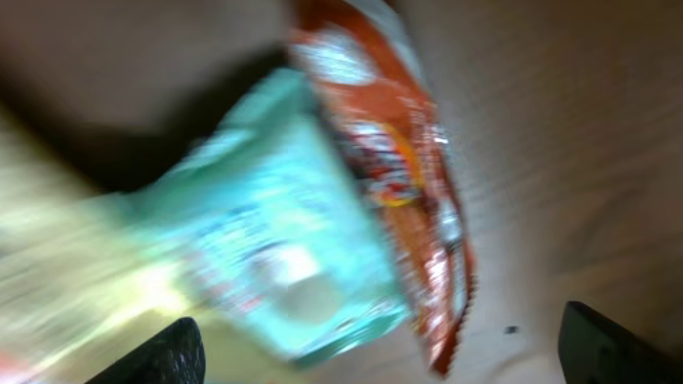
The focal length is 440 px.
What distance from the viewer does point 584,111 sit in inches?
6.49

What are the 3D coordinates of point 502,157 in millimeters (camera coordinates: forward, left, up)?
(173, -65, 14)

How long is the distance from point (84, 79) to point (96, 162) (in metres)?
0.030

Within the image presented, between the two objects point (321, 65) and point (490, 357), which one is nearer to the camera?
point (321, 65)

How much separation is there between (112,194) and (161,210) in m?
0.037

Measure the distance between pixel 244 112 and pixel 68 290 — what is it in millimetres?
78

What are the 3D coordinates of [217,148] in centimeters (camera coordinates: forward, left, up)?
(13.4, 3.7, 1.3)

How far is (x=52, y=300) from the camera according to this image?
13.9cm

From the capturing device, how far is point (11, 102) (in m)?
0.139

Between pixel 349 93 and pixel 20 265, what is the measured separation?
0.109 metres

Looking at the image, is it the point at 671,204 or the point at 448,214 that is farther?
the point at 671,204

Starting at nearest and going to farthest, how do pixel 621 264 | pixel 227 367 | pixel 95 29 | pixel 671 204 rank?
pixel 95 29
pixel 227 367
pixel 671 204
pixel 621 264

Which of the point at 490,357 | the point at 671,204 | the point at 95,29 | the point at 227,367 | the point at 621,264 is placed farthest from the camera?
the point at 490,357

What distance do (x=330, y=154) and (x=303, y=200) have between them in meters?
0.017

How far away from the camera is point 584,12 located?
14.2cm

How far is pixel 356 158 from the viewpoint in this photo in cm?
15.2

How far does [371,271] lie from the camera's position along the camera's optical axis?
0.171 m

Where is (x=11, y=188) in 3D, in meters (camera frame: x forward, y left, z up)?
(0.128, 0.092, 0.001)

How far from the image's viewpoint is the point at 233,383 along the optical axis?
0.562ft

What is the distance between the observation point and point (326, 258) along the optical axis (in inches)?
6.21

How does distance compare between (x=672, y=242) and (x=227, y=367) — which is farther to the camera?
(x=672, y=242)

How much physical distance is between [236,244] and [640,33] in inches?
6.23

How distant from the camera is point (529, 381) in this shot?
0.280 meters
